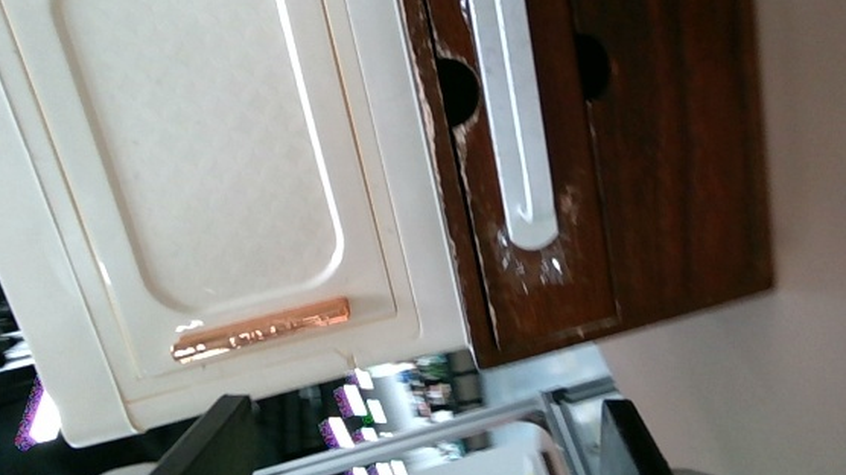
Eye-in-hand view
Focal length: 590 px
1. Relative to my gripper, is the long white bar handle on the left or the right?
right
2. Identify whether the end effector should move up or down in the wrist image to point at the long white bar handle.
up
